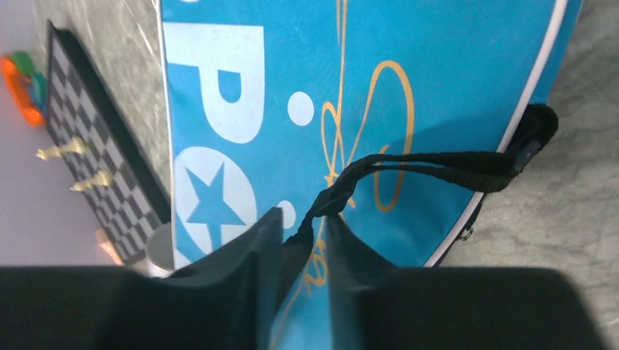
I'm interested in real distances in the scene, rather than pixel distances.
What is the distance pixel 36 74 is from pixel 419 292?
2.542ft

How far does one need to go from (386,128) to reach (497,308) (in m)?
0.116

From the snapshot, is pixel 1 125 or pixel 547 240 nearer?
pixel 547 240

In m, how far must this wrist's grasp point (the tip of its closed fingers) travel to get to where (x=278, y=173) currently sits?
0.049

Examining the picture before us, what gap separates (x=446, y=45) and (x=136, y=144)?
40.4 centimetres

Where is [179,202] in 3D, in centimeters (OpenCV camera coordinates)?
(-10.6, 2.3, 24.7)

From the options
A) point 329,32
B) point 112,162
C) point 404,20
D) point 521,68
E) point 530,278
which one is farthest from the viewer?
point 112,162

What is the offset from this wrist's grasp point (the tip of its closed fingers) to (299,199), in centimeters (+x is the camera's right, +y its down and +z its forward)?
(-0.3, -0.4, 3.4)

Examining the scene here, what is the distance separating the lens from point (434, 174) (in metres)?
0.115

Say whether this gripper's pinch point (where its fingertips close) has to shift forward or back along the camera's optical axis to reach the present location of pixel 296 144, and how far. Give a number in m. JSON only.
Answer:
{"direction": "forward", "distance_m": 0.026}

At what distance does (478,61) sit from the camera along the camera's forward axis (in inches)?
4.48

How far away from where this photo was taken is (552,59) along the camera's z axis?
0.343 feet

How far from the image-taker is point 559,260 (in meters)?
0.144

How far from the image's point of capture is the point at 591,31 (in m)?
0.111

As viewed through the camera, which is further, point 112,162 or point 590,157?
point 112,162

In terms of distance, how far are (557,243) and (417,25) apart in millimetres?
115

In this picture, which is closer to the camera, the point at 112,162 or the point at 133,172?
the point at 133,172

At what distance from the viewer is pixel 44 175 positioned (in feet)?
2.060

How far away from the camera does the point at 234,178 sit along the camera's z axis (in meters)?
0.215

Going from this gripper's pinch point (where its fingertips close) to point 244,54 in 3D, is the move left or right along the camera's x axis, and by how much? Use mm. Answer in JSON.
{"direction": "left", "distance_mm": 35}

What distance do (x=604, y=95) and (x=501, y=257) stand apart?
0.086 m

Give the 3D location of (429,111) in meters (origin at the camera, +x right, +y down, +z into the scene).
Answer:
(0.046, -0.025, 0.127)

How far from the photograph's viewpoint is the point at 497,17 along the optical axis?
109 mm

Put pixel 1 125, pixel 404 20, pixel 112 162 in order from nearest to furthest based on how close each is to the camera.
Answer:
pixel 404 20, pixel 112 162, pixel 1 125

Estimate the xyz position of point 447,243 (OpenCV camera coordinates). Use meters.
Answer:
(0.053, 0.028, 0.127)

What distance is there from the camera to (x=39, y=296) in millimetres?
31

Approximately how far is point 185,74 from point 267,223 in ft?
0.469
